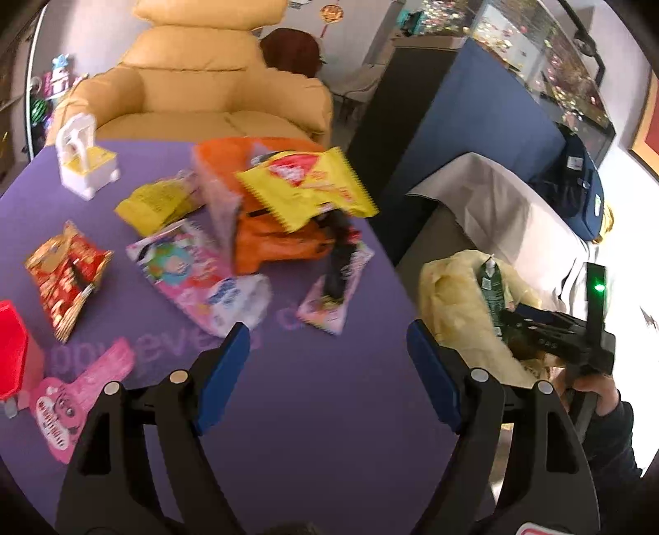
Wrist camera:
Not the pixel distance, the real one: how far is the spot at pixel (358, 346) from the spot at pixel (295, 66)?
The 3D distance between the spot at pixel (358, 346) and the spot at pixel (295, 66) comes to 203.7 cm.

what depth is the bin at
The range from the camera to the bin is 25.4 cm.

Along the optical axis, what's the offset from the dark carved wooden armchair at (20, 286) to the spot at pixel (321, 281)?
I'd need a view that shows the dark carved wooden armchair, and this one doesn't.

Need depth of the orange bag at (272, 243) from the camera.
Measured from the camera, the orange bag at (272, 243) is 17.2 cm away.

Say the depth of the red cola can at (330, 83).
There isn't a red cola can in this view.

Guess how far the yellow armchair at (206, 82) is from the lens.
Relative to the camera, the yellow armchair at (206, 82) sits at a depth of 62.9 cm.

